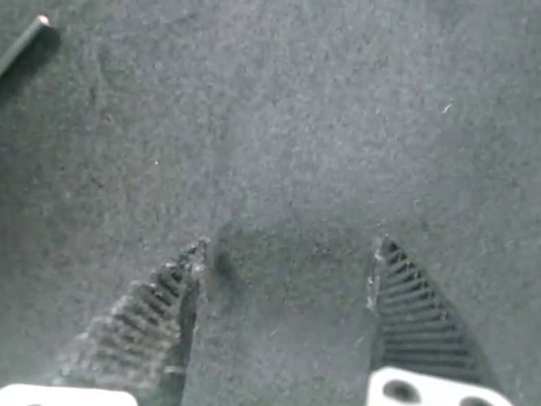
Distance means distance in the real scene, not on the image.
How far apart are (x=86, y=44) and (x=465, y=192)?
116 millimetres

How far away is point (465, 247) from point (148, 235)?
0.096 m

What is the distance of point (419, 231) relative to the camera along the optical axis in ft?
0.446

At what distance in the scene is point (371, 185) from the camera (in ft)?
0.431

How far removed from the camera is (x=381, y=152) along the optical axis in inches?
5.10

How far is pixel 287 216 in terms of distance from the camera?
13.1 cm

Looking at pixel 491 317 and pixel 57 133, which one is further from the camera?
pixel 491 317

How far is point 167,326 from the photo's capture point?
0.092 m

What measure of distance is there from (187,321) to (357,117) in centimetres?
7.3

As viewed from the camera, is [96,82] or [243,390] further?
[243,390]

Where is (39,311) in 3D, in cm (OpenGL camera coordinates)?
(-7.0, -3.3, -13.1)

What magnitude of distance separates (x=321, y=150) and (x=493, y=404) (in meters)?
0.075

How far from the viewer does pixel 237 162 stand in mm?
126

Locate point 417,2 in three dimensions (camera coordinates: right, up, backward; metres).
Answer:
(0.040, 0.055, -0.121)

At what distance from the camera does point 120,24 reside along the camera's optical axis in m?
0.116

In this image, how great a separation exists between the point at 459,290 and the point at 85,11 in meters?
0.136

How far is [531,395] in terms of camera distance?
150 millimetres

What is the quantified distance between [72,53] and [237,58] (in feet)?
0.147

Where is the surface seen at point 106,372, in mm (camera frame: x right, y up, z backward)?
(-30, -31, -81)

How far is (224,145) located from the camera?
12.5cm
